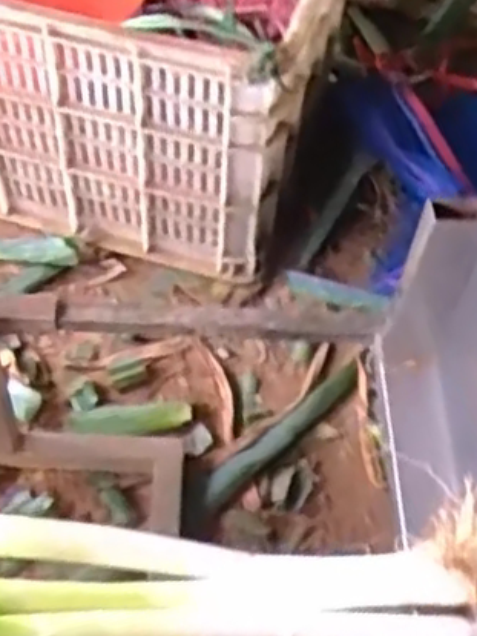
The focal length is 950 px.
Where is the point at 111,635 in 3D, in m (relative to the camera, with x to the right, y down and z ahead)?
(-0.079, 0.196, 0.584)

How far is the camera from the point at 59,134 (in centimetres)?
91.6

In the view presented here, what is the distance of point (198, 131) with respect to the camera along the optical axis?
2.804 feet

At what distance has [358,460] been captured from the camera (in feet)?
2.910

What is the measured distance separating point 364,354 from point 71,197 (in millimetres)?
341

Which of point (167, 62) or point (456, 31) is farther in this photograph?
point (456, 31)

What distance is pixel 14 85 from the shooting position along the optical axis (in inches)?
35.78

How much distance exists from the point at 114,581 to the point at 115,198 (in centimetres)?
44.9

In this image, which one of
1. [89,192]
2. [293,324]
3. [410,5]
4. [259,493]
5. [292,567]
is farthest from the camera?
[410,5]

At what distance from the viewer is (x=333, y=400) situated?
0.923 metres

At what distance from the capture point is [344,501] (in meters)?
0.865

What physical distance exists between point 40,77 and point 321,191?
1.095ft

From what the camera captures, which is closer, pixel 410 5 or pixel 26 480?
pixel 26 480

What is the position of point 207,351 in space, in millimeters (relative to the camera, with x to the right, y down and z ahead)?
(-31, 33, 960)

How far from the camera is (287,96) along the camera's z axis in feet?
2.705

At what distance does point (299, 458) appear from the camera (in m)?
0.886

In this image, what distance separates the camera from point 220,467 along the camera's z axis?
888 mm

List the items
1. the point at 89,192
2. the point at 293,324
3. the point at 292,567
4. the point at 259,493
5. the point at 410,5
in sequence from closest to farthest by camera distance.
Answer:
the point at 292,567, the point at 293,324, the point at 259,493, the point at 89,192, the point at 410,5

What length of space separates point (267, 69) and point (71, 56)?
190mm

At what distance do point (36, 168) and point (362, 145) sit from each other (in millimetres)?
352

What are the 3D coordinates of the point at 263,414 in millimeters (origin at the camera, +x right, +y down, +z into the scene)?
(24, 93, 921)

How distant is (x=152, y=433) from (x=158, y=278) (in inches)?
7.52

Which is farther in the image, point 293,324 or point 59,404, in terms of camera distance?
point 59,404
